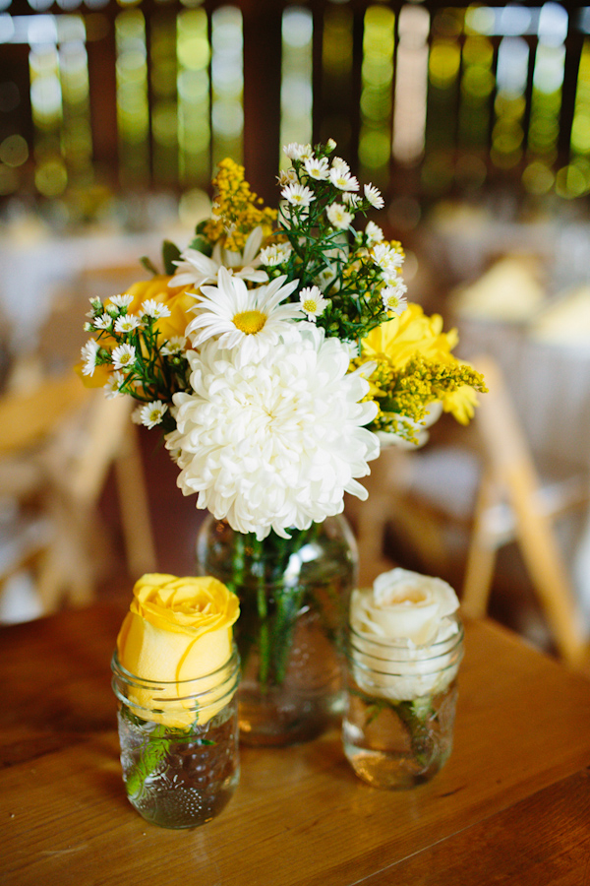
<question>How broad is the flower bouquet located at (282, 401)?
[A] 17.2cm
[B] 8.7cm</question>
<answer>[A]</answer>
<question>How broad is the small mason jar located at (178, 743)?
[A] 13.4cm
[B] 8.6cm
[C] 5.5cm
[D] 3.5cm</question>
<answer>[C]</answer>
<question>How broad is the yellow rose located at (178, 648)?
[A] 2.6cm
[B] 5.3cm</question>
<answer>[B]</answer>
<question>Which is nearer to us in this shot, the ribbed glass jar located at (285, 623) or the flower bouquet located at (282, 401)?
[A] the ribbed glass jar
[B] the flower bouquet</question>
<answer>[B]</answer>
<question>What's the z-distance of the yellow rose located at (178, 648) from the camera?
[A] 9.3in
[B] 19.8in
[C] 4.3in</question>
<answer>[B]</answer>
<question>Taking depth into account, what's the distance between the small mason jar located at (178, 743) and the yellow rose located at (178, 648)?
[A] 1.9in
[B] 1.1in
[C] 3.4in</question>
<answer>[A]</answer>
